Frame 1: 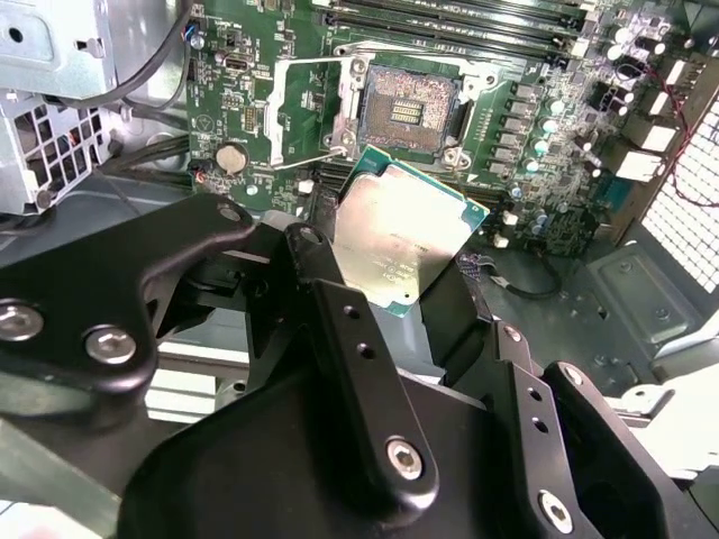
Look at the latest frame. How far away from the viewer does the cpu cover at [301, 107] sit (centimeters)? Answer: Approx. 29.0 cm.
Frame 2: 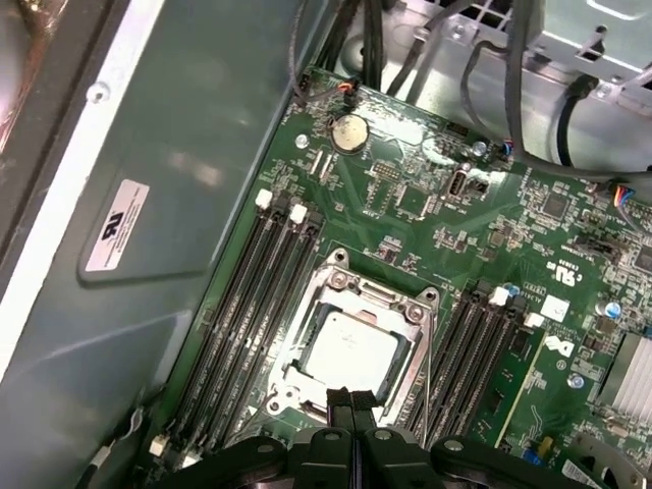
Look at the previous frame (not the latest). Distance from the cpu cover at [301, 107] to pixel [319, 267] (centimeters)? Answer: Approx. 21.9 cm.
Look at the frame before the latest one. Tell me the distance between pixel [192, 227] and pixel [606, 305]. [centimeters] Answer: Approx. 26.2 cm.
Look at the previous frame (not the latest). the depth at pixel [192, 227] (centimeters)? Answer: Approx. 9.4 cm.
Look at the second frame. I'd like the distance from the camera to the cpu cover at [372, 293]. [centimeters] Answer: Approx. 22.3 cm.
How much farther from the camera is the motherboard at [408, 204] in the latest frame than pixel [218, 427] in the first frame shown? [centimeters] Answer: 16.6 cm.
